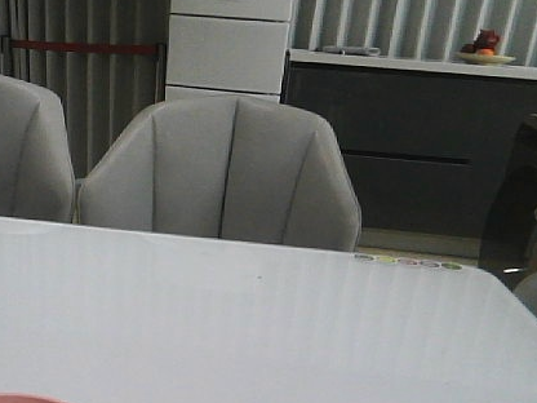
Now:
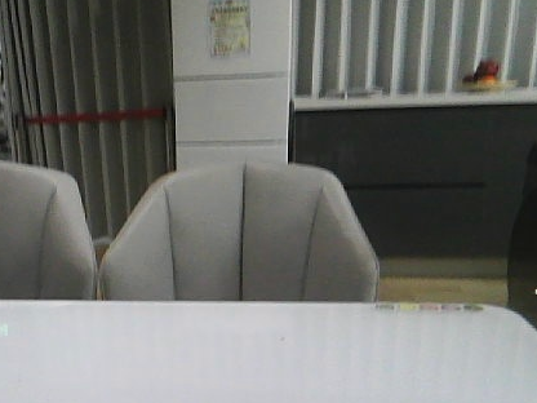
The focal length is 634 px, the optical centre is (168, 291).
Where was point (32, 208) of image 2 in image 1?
[13, 123]
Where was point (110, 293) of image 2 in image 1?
[87, 220]
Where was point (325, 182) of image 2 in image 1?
[318, 127]
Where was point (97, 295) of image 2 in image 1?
[73, 221]
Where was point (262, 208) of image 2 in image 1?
[251, 148]
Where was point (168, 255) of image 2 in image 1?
[150, 187]
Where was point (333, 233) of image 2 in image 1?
[320, 180]
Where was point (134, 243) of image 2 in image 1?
[116, 171]
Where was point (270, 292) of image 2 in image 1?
[249, 235]
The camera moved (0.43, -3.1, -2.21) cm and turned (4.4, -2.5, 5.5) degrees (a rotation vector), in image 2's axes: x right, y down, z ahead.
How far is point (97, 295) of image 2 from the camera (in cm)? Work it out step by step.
Same point in image 1: (73, 221)
Lens distortion: small
Corrected for the turn = (73, 221) rotated by (-4.4, 2.5, -5.5) degrees = (98, 278)
Parallax in y = 278 - 295 = -17 px
Pixels from centre = 278 - 291 = -13 px
Depth = (focal length * move down - pixels from centre * move ahead) / parallax = (634 * (-3.1) - (-13) * (-2.21)) / (-17) = (-1965.4 - 28.73) / (-17) = -1994.13 / (-17) = 117.3 cm
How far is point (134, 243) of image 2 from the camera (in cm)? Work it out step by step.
Same point in image 1: (116, 171)
Lens distortion: small
Corrected for the turn = (116, 171) rotated by (-4.4, 2.5, -5.5) degrees = (135, 225)
Parallax in y = 225 - 243 = -18 px
Pixels from centre = 225 - 291 = -66 px
Depth = (focal length * move down - pixels from centre * move ahead) / parallax = (634 * (-3.1) - (-66) * (-2.21)) / (-18) = (-1965.4 - 145.86) / (-18) = -2111.26 / (-18) = 117.3 cm
